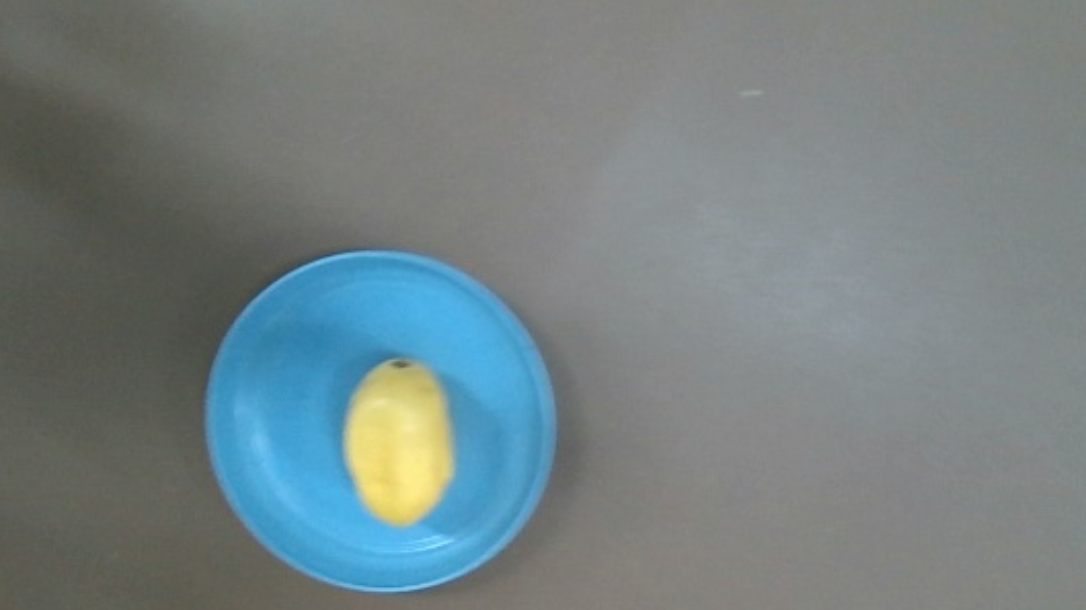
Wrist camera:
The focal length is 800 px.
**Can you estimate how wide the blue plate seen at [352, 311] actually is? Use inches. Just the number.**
7.9

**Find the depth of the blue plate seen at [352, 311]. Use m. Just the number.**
0.454

